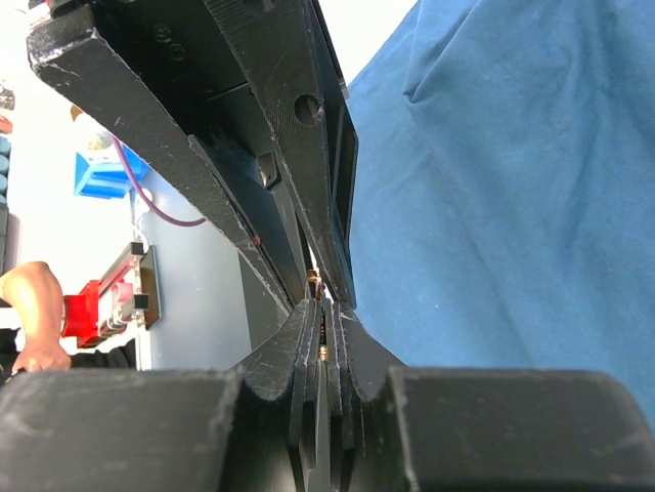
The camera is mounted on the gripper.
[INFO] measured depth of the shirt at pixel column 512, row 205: 28.6 centimeters
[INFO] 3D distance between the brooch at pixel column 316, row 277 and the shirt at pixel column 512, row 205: 19.5 centimeters
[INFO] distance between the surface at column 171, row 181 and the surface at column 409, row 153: 29.1 centimeters
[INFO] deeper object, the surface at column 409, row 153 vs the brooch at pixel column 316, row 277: the surface at column 409, row 153
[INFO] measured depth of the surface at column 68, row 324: 105.5 centimeters
